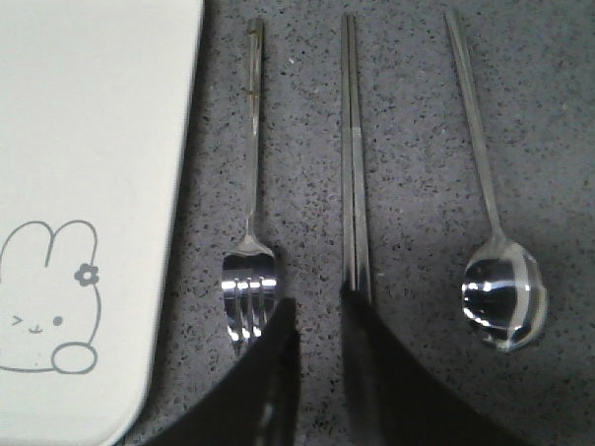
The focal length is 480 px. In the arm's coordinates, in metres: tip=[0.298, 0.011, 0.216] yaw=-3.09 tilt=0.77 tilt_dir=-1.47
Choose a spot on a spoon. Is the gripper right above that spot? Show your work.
Spoon: pixel (504, 292)
Going straight down, the gripper lands at: (337, 366)
Offset right in the picture: about 0.076 m
Offset up in the picture: about 0.029 m
Picture right, in the arm's axes = (cos(yaw), sin(yaw)) = (cos(-3.09), sin(-3.09)) = (-0.999, -0.052)
Picture up, in the arm's axes = (-sin(yaw), cos(yaw)) = (0.052, -0.999)
Move = offset right * picture right + offset up * picture up = 0.076 * (-0.999, -0.052) + 0.029 * (0.052, -0.999) = (-0.074, -0.033) m
Target = tip + move = (0.298, 0.011) + (-0.074, -0.033) = (0.224, -0.022) m
Length of the move = sqrt((-0.074)^2 + (-0.033)^2) = 0.081 m
Lined up (within 0.02 m)? 0.081 >= 0.02, so no
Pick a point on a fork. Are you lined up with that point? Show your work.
Fork: pixel (248, 274)
Going straight down, the gripper lands at: (337, 366)
Offset right in the picture: about -0.037 m
Offset up in the picture: about 0.039 m
Picture right, in the arm's axes = (cos(yaw), sin(yaw)) = (cos(-3.09), sin(-3.09)) = (-0.999, -0.052)
Picture up, in the arm's axes = (-sin(yaw), cos(yaw)) = (0.052, -0.999)
Move = offset right * picture right + offset up * picture up = -0.037 * (-0.999, -0.052) + 0.039 * (0.052, -0.999) = (0.039, -0.037) m
Target = tip + move = (0.298, 0.011) + (0.039, -0.037) = (0.337, -0.026) m
Length of the move = sqrt(0.039^2 + (-0.037)^2) = 0.054 m
Lined up (within 0.02 m)? 0.054 >= 0.02, so no
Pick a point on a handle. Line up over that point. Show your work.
Handle: pixel (456, 31)
Going straight down, the gripper lands at: (337, 366)
Offset right in the picture: about 0.073 m
Offset up in the picture: about 0.175 m
Picture right, in the arm's axes = (cos(yaw), sin(yaw)) = (cos(-3.09), sin(-3.09)) = (-0.999, -0.052)
Picture up, in the arm's axes = (-sin(yaw), cos(yaw)) = (0.052, -0.999)
Move = offset right * picture right + offset up * picture up = 0.073 * (-0.999, -0.052) + 0.175 * (0.052, -0.999) = (-0.064, -0.179) m
Target = tip + move = (0.298, 0.011) + (-0.064, -0.179) = (0.234, -0.168) m
Length of the move = sqrt((-0.064)^2 + (-0.179)^2) = 0.190 m
Lined up to begin with (within 0.02 m)? 0.190 >= 0.02, so no
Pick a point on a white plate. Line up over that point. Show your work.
White plate: pixel (99, 47)
Going straight down, the gripper lands at: (337, 366)
Offset right in the picture: about -0.129 m
Offset up in the picture: about 0.177 m
Picture right, in the arm's axes = (cos(yaw), sin(yaw)) = (cos(-3.09), sin(-3.09)) = (-0.999, -0.052)
Picture up, in the arm's axes = (-sin(yaw), cos(yaw)) = (0.052, -0.999)
Move = offset right * picture right + offset up * picture up = -0.129 * (-0.999, -0.052) + 0.177 * (0.052, -0.999) = (0.138, -0.170) m
Target = tip + move = (0.298, 0.011) + (0.138, -0.170) = (0.436, -0.159) m
Length of the move = sqrt(0.138^2 + (-0.170)^2) = 0.219 m
Lined up to begin with (within 0.02 m)? 0.219 >= 0.02, so no
